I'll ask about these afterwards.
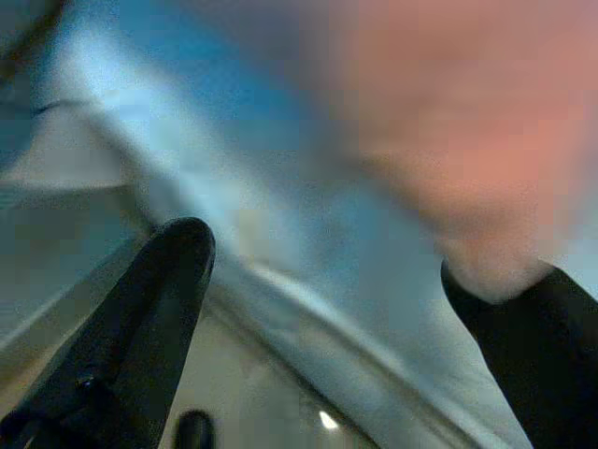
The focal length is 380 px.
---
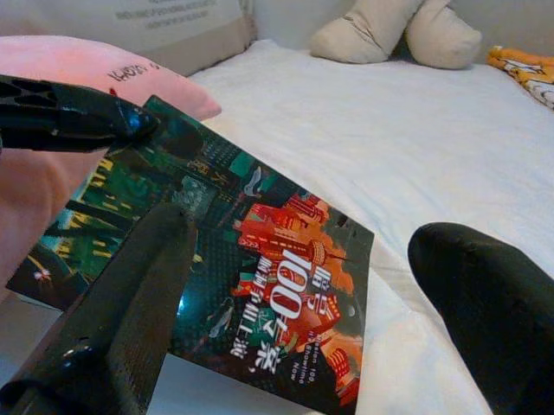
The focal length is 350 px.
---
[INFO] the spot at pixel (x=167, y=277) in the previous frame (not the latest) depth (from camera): 75 mm.
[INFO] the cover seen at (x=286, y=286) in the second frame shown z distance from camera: 222 mm.
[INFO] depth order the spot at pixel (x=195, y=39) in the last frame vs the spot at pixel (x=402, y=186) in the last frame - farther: The spot at pixel (x=195, y=39) in the last frame.
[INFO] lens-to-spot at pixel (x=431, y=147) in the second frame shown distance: 555 mm.
